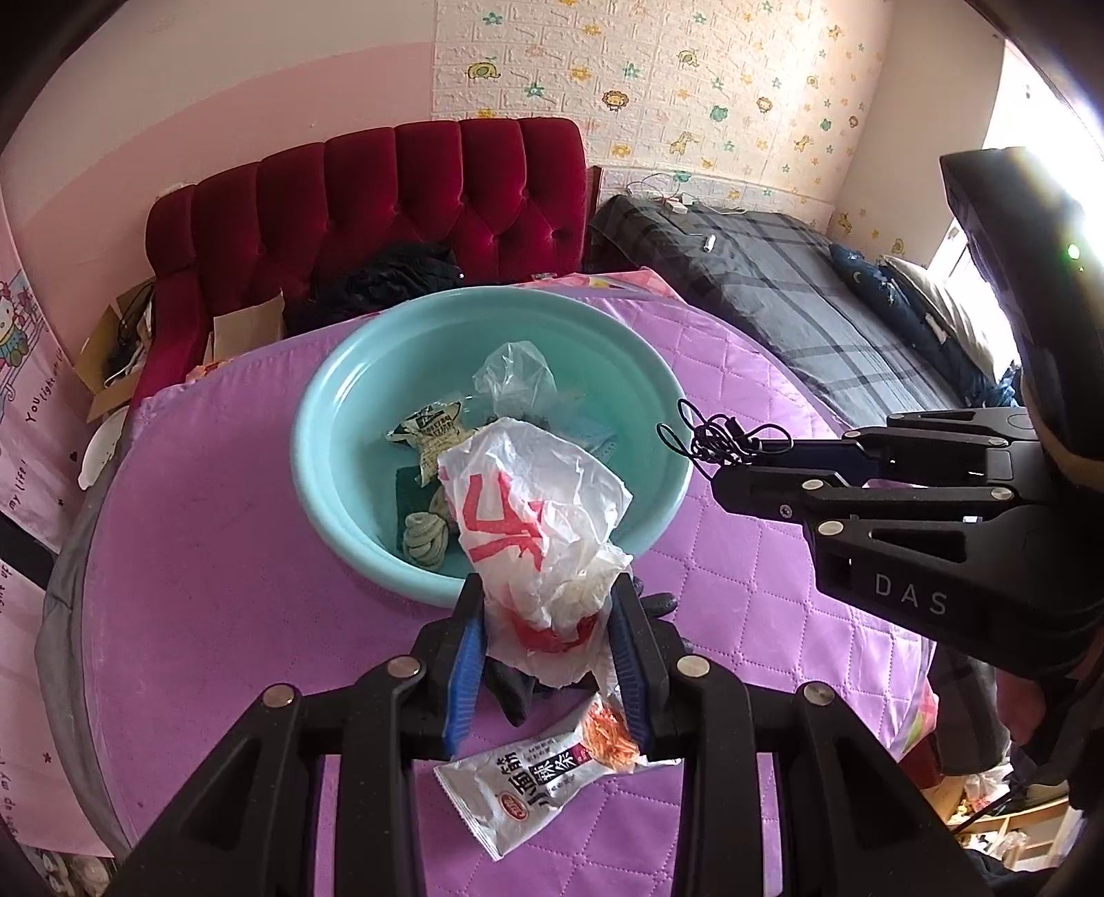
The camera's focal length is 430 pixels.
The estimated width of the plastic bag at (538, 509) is 3.5 centimetres.
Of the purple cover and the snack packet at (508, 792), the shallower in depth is the snack packet.
